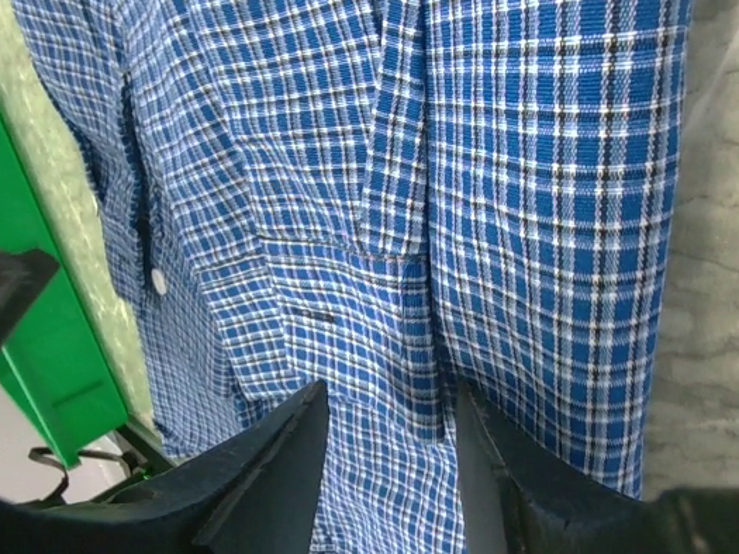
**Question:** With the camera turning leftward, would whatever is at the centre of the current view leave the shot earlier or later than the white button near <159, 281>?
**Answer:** Earlier

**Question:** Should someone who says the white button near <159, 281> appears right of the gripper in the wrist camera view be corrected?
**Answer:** Yes

